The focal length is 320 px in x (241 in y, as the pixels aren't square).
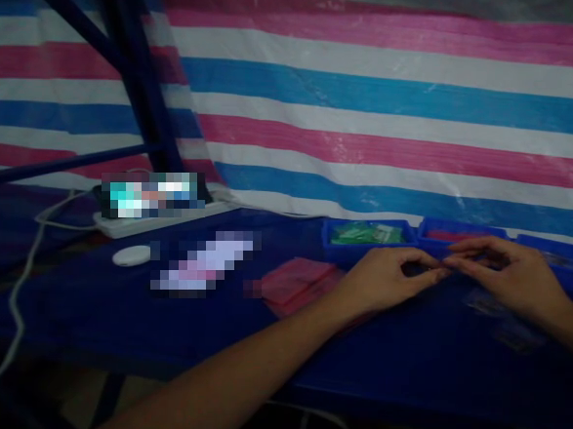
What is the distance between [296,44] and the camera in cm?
52.3

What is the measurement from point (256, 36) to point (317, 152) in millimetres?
260

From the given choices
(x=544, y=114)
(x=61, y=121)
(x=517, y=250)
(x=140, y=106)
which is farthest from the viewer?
(x=61, y=121)

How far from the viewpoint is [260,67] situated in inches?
22.31

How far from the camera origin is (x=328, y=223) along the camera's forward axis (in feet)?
1.773

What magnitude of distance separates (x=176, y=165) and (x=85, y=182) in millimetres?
347

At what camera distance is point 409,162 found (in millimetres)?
560

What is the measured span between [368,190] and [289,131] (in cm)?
20.6

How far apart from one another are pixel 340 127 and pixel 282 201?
26.7 cm

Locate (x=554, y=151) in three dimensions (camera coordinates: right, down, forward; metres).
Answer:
(0.473, -0.151, 0.458)

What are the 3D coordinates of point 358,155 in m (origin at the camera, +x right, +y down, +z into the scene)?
(0.132, -0.147, 0.586)

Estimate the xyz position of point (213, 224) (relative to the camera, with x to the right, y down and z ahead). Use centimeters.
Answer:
(-13.7, 2.4, 72.7)

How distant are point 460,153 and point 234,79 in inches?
17.62

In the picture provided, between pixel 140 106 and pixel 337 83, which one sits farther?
pixel 140 106

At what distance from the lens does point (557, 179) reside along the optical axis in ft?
1.548

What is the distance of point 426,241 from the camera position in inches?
18.19

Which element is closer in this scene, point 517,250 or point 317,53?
point 517,250

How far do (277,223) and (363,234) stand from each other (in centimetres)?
32.3

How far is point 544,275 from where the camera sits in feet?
0.887

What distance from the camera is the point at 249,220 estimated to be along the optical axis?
0.795 m

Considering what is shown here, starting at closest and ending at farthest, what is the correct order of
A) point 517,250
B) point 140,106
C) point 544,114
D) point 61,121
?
point 517,250, point 544,114, point 140,106, point 61,121

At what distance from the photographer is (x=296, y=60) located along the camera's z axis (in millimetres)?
534

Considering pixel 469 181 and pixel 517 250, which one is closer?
pixel 517 250
